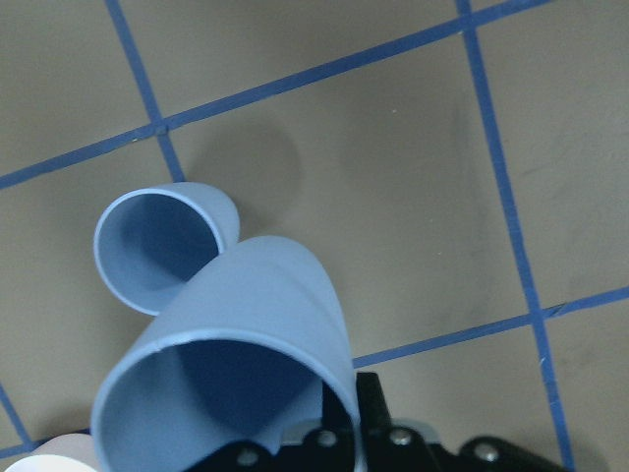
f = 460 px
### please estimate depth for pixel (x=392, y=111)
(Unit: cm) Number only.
34

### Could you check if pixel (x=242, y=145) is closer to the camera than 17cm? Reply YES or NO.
NO

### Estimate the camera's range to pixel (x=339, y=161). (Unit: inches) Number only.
14

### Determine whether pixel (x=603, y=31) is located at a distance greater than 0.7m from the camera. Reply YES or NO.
NO

